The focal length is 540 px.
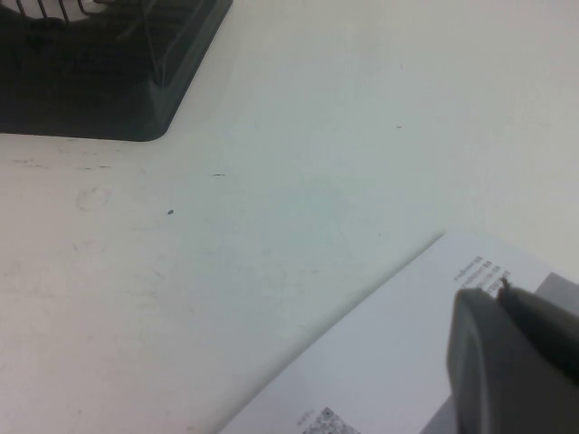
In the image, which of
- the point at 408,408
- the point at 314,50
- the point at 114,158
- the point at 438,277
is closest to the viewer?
the point at 408,408

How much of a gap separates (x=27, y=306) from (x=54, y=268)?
0.093 feet

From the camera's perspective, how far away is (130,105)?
386 millimetres

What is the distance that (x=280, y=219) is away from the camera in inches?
13.21

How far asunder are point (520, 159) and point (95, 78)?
30.0cm

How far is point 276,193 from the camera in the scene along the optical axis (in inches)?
13.98

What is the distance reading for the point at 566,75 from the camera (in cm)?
47.5

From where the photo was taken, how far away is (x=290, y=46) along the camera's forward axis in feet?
1.726

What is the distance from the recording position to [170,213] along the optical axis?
0.341 meters

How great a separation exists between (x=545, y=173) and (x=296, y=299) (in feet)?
0.658

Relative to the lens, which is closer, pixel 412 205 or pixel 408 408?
pixel 408 408

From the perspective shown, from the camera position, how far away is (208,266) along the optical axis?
30.6 centimetres

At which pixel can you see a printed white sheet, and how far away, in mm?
(389, 363), 250 mm

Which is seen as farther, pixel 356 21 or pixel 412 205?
pixel 356 21

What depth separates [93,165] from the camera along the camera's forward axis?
1.247 feet

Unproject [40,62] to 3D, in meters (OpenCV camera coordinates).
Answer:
(-0.172, -0.114, 0.392)

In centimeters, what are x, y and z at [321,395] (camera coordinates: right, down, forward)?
(1.7, 7.4, 23.5)

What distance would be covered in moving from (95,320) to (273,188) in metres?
0.140
